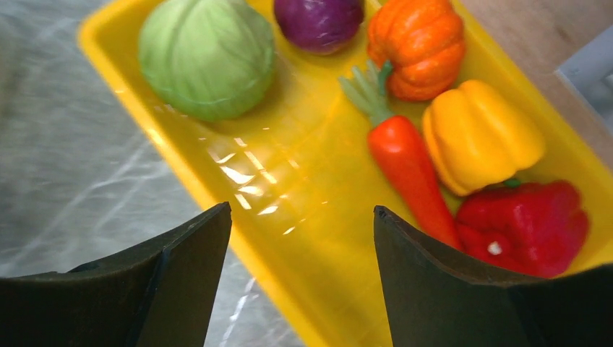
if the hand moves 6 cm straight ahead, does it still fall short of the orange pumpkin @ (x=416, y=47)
yes
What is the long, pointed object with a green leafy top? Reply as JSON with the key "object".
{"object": "carrot"}
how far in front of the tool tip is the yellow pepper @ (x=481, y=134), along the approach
8.3 cm
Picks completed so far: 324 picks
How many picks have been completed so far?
324 picks
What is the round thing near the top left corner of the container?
A toy green cabbage
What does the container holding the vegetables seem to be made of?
It seems to be made of smooth, shiny plastic.
